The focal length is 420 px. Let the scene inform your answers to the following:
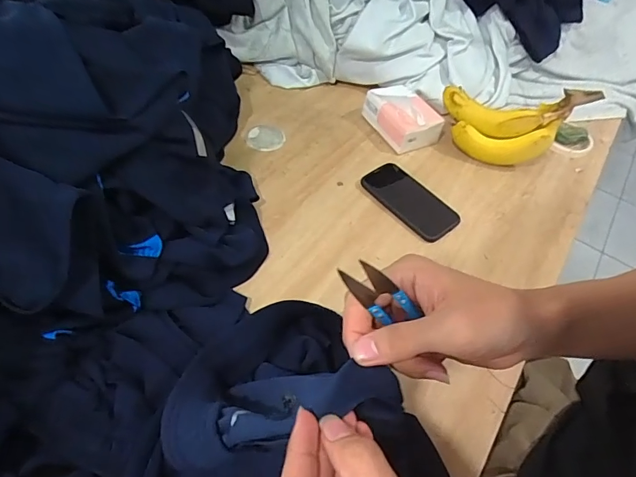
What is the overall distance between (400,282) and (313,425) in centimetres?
11.1

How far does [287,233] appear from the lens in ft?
1.94

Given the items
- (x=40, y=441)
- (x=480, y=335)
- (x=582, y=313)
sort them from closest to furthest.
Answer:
1. (x=480, y=335)
2. (x=582, y=313)
3. (x=40, y=441)

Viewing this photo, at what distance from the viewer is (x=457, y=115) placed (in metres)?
0.73

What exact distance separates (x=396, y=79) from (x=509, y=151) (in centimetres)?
25.1

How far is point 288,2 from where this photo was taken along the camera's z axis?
2.597ft

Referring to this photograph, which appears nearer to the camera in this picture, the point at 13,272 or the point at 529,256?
the point at 13,272

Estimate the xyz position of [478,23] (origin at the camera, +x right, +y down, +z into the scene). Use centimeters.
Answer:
(32.3, -43.4, 84.5)

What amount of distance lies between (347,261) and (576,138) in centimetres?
53.5

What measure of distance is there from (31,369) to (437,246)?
497 mm

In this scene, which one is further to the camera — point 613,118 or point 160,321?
point 613,118

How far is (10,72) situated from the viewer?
0.37m

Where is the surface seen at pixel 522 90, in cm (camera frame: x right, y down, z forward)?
(42.8, -31.0, 87.7)

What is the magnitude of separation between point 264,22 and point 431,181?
1.509ft

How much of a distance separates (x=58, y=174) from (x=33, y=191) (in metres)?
0.03

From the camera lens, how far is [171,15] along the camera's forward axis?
2.031 feet

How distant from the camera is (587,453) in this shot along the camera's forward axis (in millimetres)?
331

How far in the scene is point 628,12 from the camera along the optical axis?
91.0 cm

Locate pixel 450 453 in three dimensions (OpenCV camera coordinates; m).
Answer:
(0.137, 0.222, 0.433)

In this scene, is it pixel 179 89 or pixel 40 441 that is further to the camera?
pixel 179 89

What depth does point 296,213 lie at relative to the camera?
0.62 m

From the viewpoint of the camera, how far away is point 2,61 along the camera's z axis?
36.9 centimetres

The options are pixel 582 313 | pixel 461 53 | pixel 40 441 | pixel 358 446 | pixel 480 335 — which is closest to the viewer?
pixel 358 446
